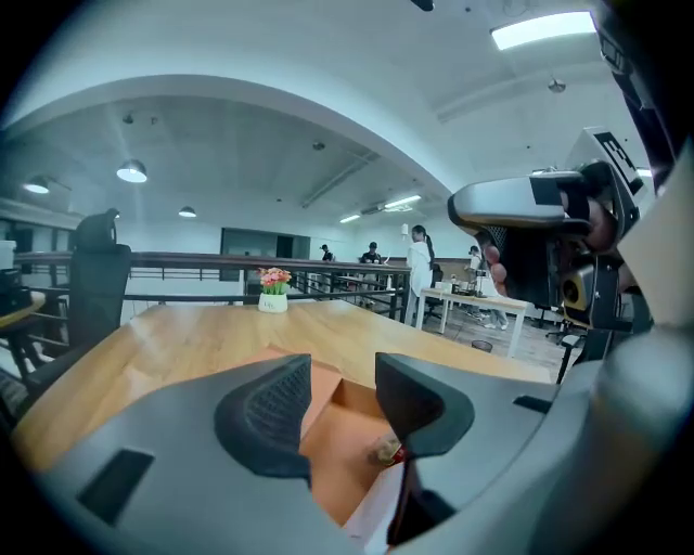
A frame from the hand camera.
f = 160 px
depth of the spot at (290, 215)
I'd say 19.4 ft.
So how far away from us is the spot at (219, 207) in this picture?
The camera is 14.9 ft from the spot at (219, 207).
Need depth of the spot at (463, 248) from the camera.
It's roughly 15.2 ft from the lens.
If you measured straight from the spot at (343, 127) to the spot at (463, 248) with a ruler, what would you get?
Somewhere around 16.8 ft.
